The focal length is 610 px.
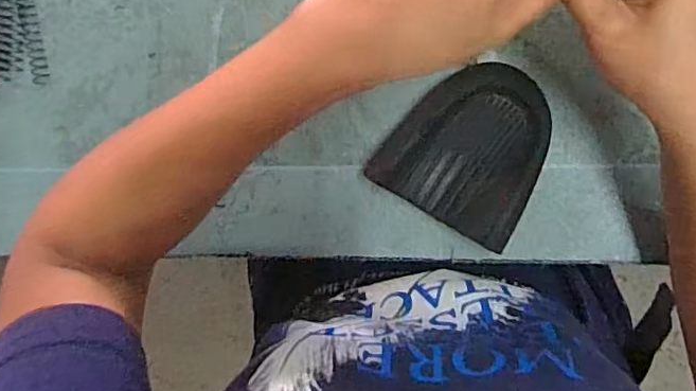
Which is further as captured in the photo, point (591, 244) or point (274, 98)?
point (591, 244)

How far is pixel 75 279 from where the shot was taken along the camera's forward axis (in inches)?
11.95

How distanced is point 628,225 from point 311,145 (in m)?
0.22

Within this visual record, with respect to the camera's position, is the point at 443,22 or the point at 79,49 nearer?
the point at 443,22

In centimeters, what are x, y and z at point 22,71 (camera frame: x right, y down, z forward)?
(-24.5, -9.4, 46.0)

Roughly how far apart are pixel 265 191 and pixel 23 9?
22.6 centimetres

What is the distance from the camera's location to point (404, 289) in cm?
41.3

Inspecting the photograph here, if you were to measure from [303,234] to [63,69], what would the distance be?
0.22m

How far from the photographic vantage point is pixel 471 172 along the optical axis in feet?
1.30

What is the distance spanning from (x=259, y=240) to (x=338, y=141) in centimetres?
9.4

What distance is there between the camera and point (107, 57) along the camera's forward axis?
44.7cm

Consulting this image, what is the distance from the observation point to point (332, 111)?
42.2cm

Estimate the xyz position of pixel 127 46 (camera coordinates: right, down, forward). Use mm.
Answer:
(-161, -109, 444)

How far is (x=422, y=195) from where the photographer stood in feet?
1.31

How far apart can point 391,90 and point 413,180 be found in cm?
6.3

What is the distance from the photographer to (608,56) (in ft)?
0.95

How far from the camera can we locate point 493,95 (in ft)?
1.28

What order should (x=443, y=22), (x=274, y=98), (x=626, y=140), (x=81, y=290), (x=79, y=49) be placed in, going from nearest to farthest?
(x=443, y=22), (x=274, y=98), (x=81, y=290), (x=626, y=140), (x=79, y=49)

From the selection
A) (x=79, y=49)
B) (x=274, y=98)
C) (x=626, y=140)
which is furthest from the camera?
(x=79, y=49)

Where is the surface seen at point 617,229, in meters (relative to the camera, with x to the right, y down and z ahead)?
(0.178, 0.022, 0.400)

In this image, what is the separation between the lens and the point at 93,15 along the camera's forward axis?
446 millimetres

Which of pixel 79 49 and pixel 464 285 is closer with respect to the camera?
pixel 464 285

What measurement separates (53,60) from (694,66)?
1.396ft
